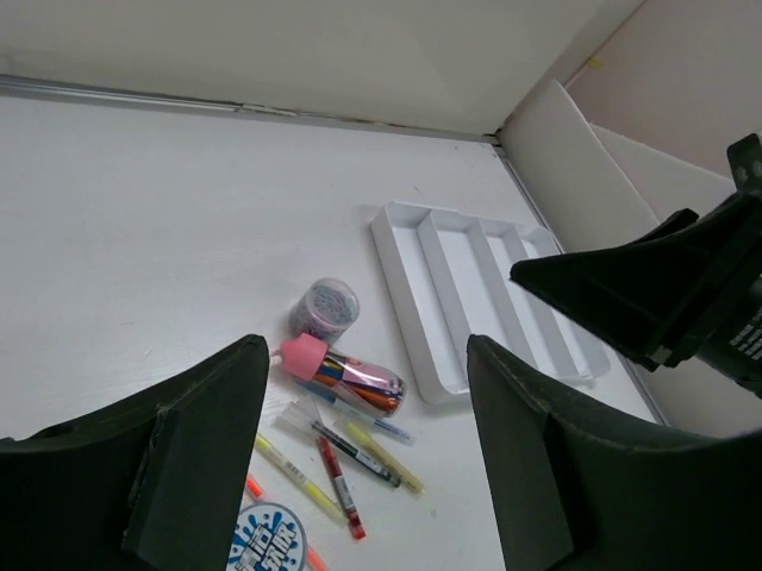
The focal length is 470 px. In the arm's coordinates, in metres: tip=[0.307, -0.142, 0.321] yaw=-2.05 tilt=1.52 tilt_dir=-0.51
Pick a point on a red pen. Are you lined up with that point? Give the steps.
Red pen: at (329, 457)
Spot straight below the gripper: (196, 511)
Gap right in the picture ≈ 0.108 m
Gap up in the picture ≈ 0.056 m
Picture right, in the arm's axes = (cos(yaw), sin(yaw)) = (cos(-2.05), sin(-2.05)) = (-0.461, -0.887)
Picture up, in the arm's axes = (-sin(yaw), cos(yaw)) = (0.887, -0.461)
Move = gap right * picture right + gap up * picture up = 0.108 * (-0.461, -0.887) + 0.056 * (0.887, -0.461) = (0.000, -0.122) m
Target = tip + move = (0.307, -0.142) + (0.000, -0.122) = (0.307, -0.264) m
Distance to move = sqrt(0.000^2 + (-0.122)^2) = 0.122 m
Lined up (within 0.02 m)? 0.122 >= 0.02, so no
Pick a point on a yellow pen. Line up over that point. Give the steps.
Yellow pen: at (363, 439)
Spot straight below the gripper: (196, 511)
Gap right in the picture ≈ 0.145 m
Gap up in the picture ≈ 0.080 m
Picture right, in the arm's axes = (cos(yaw), sin(yaw)) = (cos(-2.05), sin(-2.05)) = (-0.461, -0.887)
Picture up, in the arm's axes = (-sin(yaw), cos(yaw)) = (0.887, -0.461)
Move = gap right * picture right + gap up * picture up = 0.145 * (-0.461, -0.887) + 0.080 * (0.887, -0.461) = (0.004, -0.165) m
Target = tip + move = (0.307, -0.142) + (0.004, -0.165) = (0.311, -0.307) m
Distance to move = sqrt(0.004^2 + (-0.165)^2) = 0.165 m
Lined up before moving (within 0.02 m)? 0.165 >= 0.02, so no
